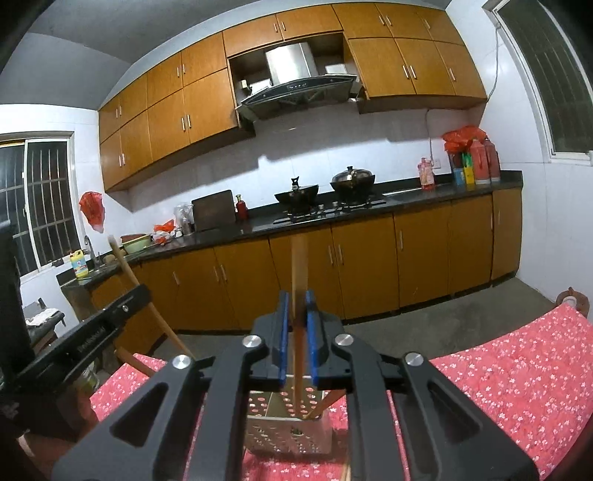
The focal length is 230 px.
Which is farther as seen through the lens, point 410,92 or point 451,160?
point 451,160

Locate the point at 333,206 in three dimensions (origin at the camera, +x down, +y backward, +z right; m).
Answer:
(-0.228, -1.470, 0.246)

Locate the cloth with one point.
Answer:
[500, 370]

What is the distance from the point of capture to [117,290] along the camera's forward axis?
125.8 centimetres

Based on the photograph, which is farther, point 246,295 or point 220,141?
point 220,141

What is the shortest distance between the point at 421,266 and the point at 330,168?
1.02 metres

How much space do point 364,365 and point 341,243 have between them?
1279mm

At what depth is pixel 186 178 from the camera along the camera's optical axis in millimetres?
1932

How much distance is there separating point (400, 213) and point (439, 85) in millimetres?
1094

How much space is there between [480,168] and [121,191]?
3415mm

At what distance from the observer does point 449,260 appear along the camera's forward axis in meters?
1.25

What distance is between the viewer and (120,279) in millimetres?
1313

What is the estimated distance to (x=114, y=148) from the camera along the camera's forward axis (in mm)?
1549

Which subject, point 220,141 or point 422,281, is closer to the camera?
point 422,281

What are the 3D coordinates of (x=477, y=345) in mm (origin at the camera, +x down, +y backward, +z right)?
(576, -855, 1006)

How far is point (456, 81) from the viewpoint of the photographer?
42.80 inches

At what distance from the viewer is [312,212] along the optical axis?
1453 millimetres

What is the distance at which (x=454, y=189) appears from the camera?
1.26 m
